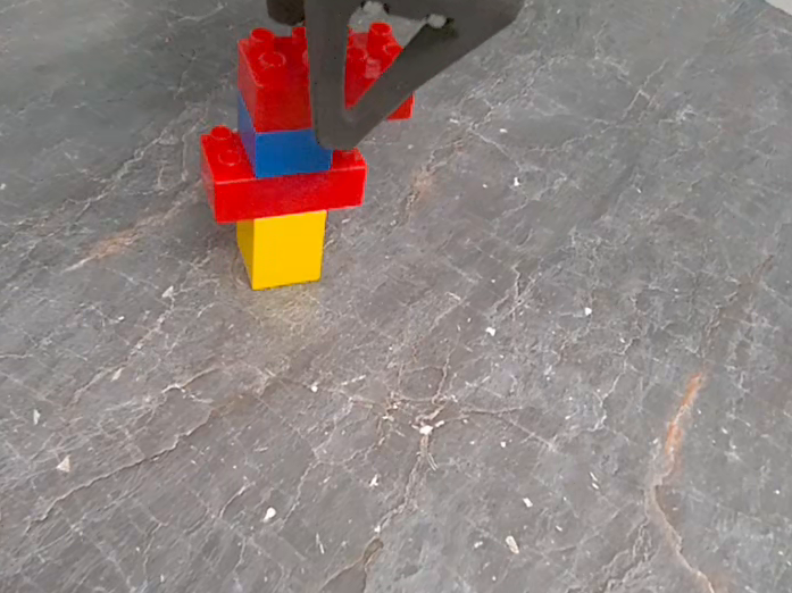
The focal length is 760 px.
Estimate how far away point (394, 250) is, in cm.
36.8
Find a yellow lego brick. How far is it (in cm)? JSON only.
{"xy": [283, 242], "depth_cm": 33.0}
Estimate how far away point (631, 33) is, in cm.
56.0
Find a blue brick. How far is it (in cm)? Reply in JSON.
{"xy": [283, 152], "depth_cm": 29.9}
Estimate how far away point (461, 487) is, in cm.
28.7
